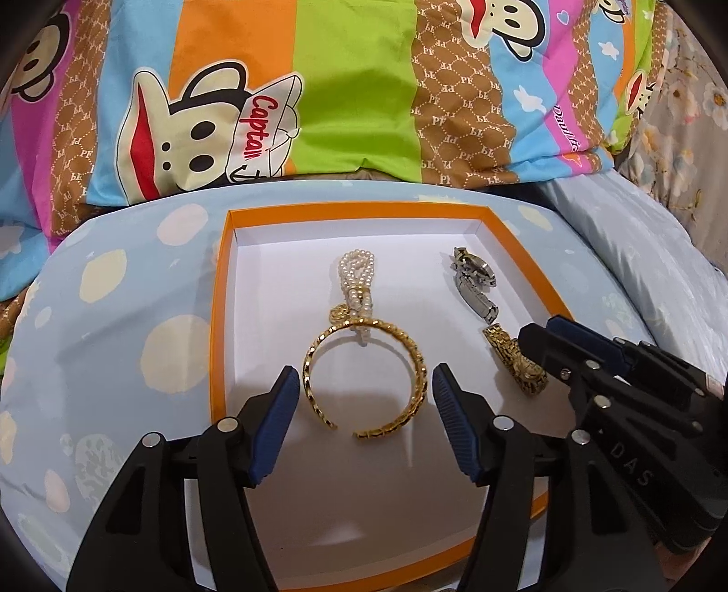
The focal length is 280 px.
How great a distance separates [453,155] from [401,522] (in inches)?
14.17

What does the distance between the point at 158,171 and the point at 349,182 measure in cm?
20.2

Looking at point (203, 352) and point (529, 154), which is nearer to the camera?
point (203, 352)

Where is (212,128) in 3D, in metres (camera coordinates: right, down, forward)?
(-0.153, -0.169, 0.215)

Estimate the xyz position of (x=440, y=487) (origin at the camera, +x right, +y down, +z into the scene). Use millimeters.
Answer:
(36, 91, 107)

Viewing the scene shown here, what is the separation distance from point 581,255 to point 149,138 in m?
0.49

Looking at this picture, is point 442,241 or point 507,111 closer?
point 442,241

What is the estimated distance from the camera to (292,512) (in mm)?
91

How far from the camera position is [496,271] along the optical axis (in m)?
0.21

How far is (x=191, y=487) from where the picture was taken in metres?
0.09

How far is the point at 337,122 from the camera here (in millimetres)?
265

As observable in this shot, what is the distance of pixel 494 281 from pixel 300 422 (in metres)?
0.15

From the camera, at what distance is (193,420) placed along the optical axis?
108 mm

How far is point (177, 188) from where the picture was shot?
8.96 inches

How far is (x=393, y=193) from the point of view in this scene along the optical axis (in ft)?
0.84

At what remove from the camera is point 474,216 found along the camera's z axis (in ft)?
0.72

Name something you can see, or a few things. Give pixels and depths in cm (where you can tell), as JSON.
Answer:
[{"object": "striped cartoon-monkey blanket", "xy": [319, 91], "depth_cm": 23.5}, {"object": "pale blue pillow", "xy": [637, 246]}, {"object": "pearl bracelet", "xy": [355, 287]}, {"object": "silver watch", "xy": [473, 278], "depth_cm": 18.4}, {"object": "orange-rimmed white tray", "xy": [219, 292], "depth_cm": 12.7}, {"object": "blue spotted cushion", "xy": [114, 328]}]
